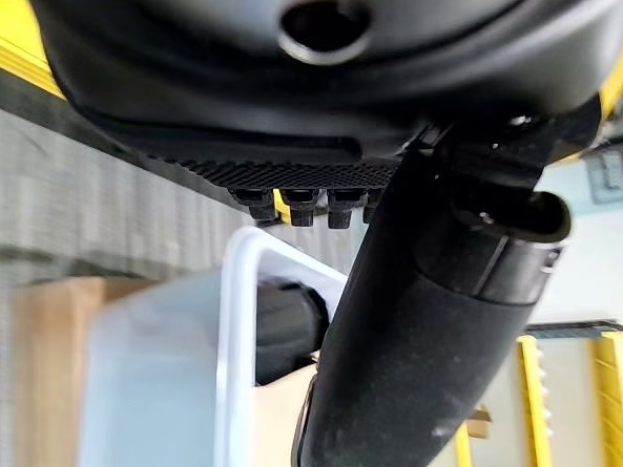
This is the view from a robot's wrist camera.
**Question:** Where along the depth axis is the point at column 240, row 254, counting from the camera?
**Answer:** It's 33.5 centimeters away.

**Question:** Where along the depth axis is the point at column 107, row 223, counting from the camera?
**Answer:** It's 69.4 centimeters away.

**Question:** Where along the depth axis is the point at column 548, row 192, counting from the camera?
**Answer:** It's 6.1 centimeters away.

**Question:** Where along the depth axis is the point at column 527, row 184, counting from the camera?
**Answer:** It's 5.6 centimeters away.

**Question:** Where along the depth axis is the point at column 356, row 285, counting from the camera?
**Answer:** It's 6.7 centimeters away.

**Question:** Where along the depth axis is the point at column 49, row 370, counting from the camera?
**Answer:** It's 45.6 centimeters away.

